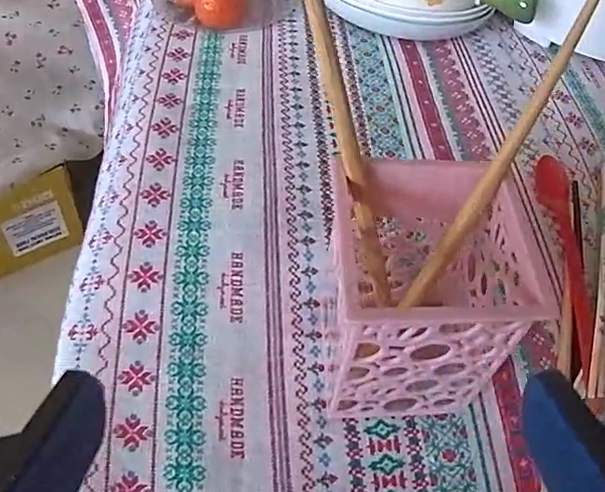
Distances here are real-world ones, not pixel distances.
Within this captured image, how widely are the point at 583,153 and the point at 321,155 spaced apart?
199 mm

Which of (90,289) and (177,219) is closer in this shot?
(90,289)

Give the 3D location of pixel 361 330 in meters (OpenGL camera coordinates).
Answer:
(0.020, -0.028, -0.191)

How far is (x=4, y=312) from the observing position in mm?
606

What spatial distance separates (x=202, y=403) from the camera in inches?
10.09

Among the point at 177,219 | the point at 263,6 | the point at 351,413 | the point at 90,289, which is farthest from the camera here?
the point at 263,6

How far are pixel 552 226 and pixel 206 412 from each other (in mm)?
238

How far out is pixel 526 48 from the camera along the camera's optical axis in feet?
1.52

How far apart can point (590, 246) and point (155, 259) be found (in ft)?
0.87

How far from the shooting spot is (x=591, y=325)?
0.28 metres

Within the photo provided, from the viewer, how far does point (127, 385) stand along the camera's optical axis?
0.26 metres

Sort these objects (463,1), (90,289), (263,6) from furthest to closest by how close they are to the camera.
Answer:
(263,6)
(463,1)
(90,289)

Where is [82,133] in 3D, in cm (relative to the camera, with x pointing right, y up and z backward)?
(-25.4, 12.8, -61.7)

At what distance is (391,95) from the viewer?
400mm

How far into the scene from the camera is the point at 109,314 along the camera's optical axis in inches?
10.99

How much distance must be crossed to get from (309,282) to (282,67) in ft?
0.61

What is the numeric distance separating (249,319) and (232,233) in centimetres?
5.3

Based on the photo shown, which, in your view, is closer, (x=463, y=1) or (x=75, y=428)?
(x=75, y=428)

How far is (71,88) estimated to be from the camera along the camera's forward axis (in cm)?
58.7

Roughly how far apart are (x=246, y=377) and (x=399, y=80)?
256 millimetres

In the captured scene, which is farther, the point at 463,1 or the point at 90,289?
the point at 463,1

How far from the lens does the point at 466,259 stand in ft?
0.86

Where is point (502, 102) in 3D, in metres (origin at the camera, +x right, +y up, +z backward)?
(0.153, 0.109, -0.410)
